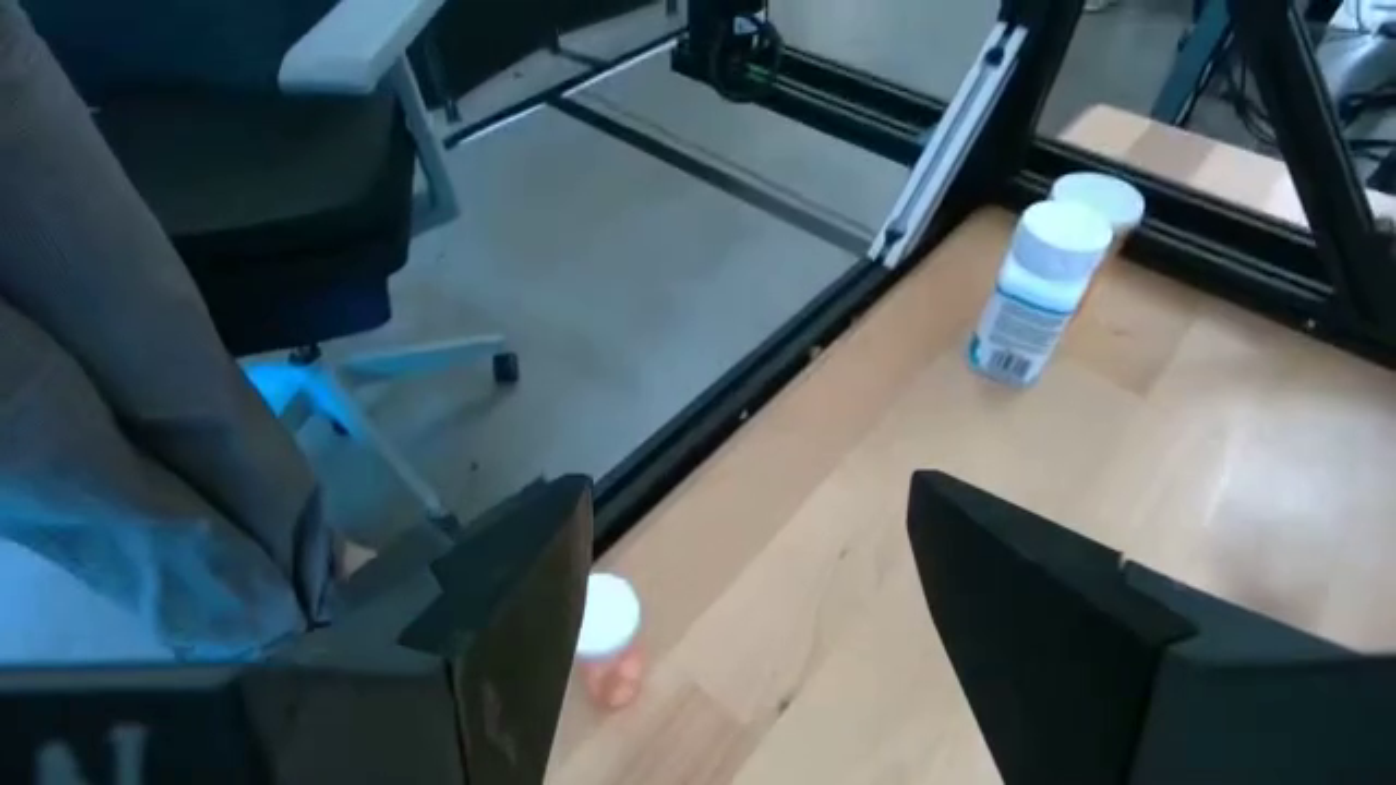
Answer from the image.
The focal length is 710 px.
1. To make the white medicine bottle at (1063, 236)'s bounding box enclose the pink bottle at (607, 642) as well, do you extend it on the left or right side?
A) left B) right
A)
2. Were both items moved onto the same ray from the camera without changing their distances, which would be the occluder, the pink bottle at (607, 642) or the white medicine bottle at (1063, 236)?
A) the pink bottle B) the white medicine bottle
A)
3. A pointer held at the white cap at (614, 600) should indicate the white medicine bottle at (1063, 236). Which way in the image does it aim horizontally, right or left?
A) right B) left
A)
4. Judging sizes from this photo as if everything were the same distance away, would you overestimate or underestimate the size of the white medicine bottle at (1063, 236) relative to the pink bottle at (607, 642)?
A) underestimate B) overestimate
A)
